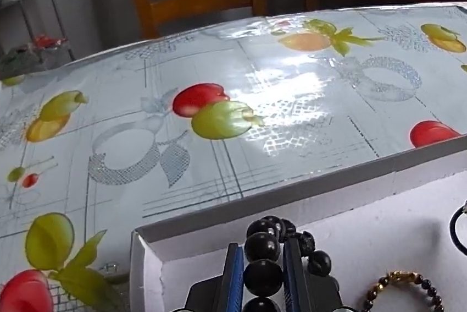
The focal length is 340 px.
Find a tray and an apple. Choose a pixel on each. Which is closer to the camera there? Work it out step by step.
Tray: pixel (379, 215), depth ≈ 20.7 cm
Apple: pixel (199, 96), depth ≈ 31.3 cm
Depths: 20.7 < 31.3
Closer: tray
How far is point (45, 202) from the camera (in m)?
0.230
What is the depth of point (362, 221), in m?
0.205
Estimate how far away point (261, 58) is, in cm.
35.9
